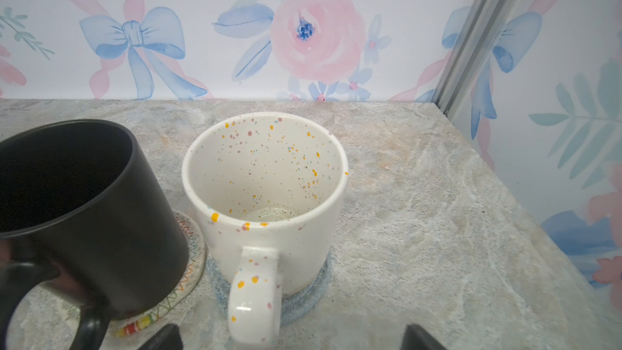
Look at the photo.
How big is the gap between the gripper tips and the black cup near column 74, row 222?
It measures 11 centimeters.
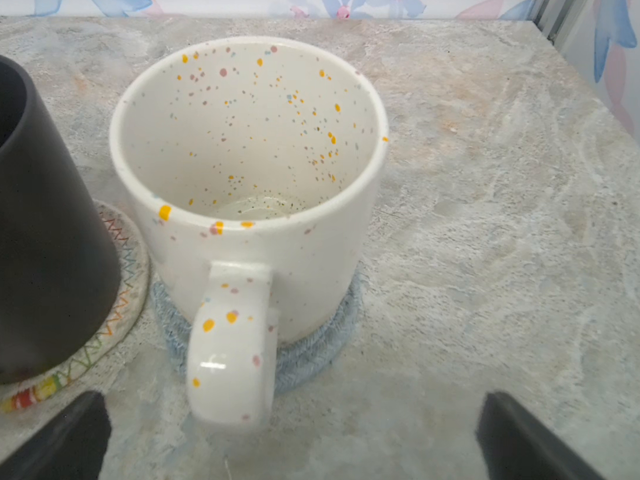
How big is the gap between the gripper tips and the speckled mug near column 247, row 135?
It measures 12 centimeters.
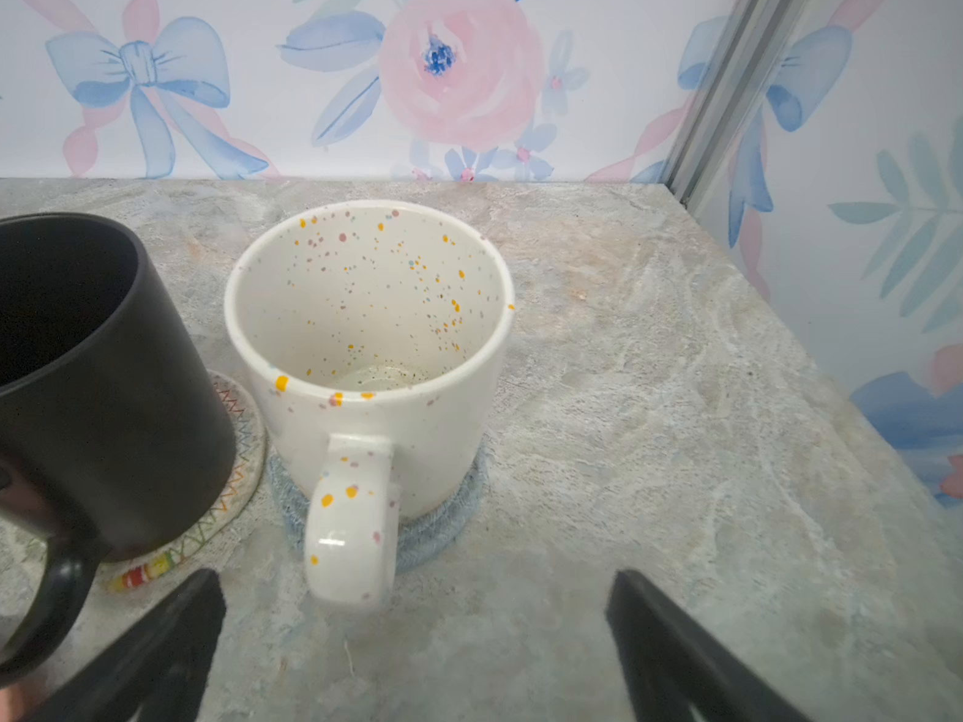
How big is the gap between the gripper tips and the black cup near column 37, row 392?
It measures 11 centimeters.
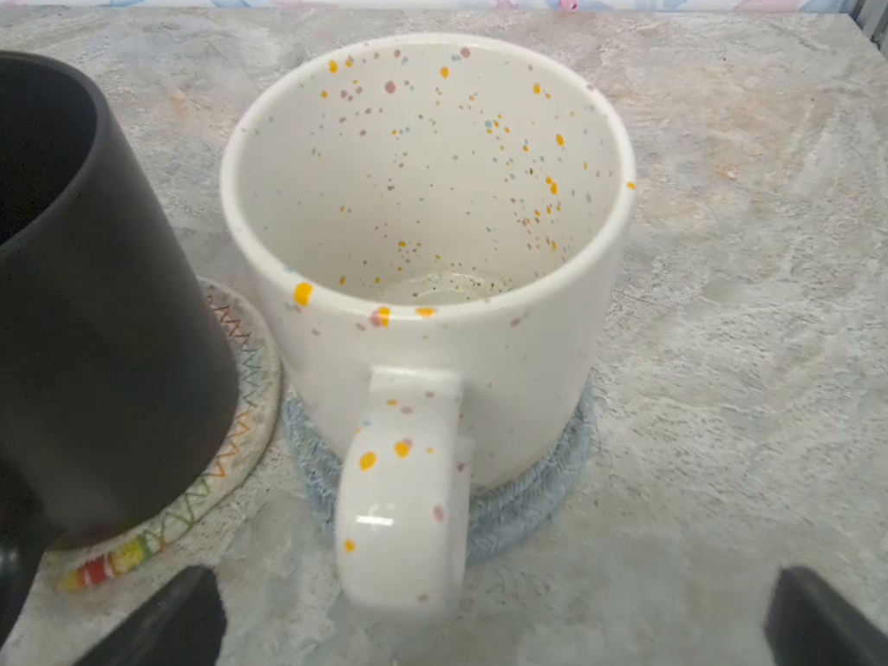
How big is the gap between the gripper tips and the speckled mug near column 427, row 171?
It measures 12 centimeters.
